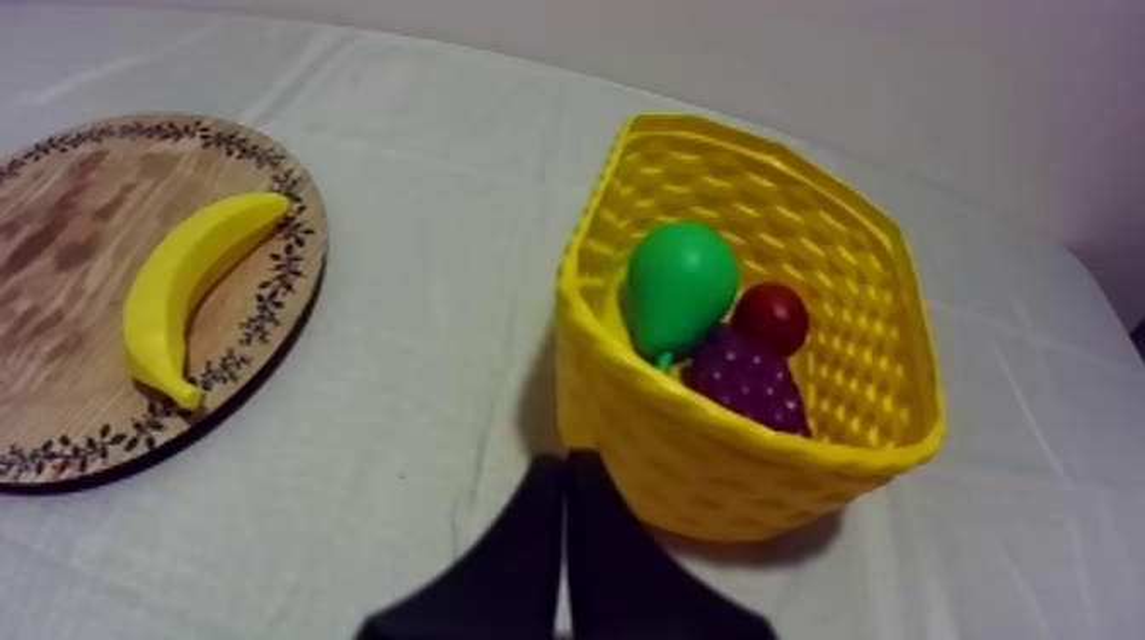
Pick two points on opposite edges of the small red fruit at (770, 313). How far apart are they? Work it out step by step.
Real span ≈ 4.3 cm
Edge pixels: (743, 296), (805, 335)
Span in the image = sqrt((805 - 743)^2 + (335 - 296)^2) = 73 px
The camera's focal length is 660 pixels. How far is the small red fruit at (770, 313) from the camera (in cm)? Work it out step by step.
Depth = focal length * real span / span in the image = 660 * 4.3 / 73 = 38.9 cm
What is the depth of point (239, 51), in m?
0.503
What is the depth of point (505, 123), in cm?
51.0
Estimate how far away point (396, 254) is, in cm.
38.0
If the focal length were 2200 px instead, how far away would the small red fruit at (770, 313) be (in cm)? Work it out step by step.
Depth = focal length * real span / span in the image = 2200 * 4.3 / 73 = 129.6 cm
